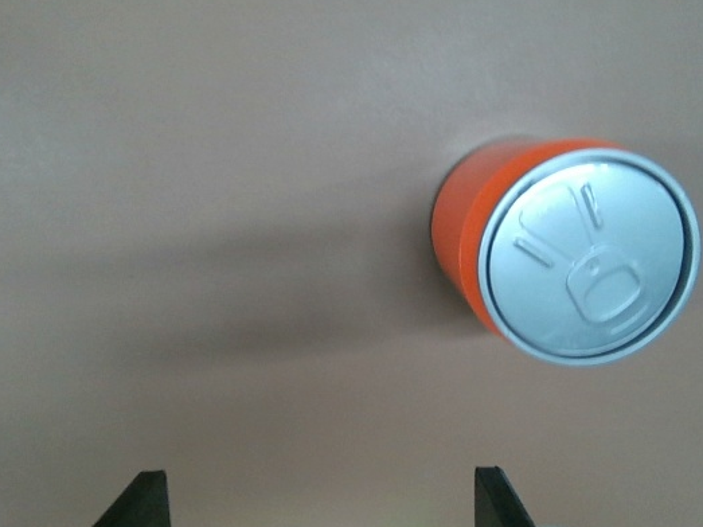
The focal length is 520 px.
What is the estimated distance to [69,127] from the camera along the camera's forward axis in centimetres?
56.6

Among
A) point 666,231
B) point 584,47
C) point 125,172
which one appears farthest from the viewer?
point 125,172

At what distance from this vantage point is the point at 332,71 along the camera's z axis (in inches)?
21.68

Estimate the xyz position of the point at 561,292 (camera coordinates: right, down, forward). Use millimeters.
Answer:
(158, 22, 389)

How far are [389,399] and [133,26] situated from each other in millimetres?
502

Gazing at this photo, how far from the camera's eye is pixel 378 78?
55.1 cm

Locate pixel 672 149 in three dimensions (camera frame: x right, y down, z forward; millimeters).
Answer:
(348, -123, 560)

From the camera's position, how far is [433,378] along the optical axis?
0.63m

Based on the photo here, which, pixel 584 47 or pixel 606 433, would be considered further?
pixel 606 433

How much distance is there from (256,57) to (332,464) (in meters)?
0.49

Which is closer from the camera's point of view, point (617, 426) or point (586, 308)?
point (586, 308)

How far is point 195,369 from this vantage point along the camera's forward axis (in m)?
0.63

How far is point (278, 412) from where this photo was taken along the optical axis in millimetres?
642

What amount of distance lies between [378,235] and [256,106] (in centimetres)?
19.1

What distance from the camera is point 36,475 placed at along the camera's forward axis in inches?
26.31

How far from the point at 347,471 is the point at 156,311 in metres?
0.31

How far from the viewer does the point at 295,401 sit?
2.094ft

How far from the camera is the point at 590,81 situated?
54.7cm

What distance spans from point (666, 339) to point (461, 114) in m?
0.36

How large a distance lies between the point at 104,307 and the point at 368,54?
1.362ft

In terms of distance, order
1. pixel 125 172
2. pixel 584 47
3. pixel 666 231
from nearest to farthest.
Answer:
pixel 666 231
pixel 584 47
pixel 125 172

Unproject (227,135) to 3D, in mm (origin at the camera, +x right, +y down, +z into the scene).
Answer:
(-133, -138, 567)

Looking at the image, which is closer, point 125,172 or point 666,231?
point 666,231
